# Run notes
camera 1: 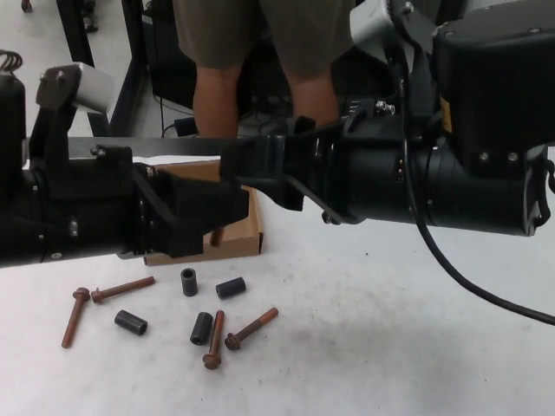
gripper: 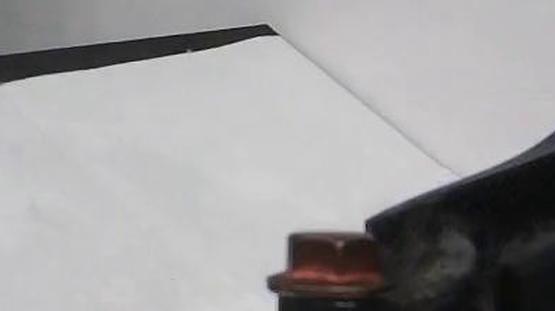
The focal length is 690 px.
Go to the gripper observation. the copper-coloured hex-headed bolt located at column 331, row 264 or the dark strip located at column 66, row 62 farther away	The dark strip
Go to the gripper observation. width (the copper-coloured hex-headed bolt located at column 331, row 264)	0.6 inches
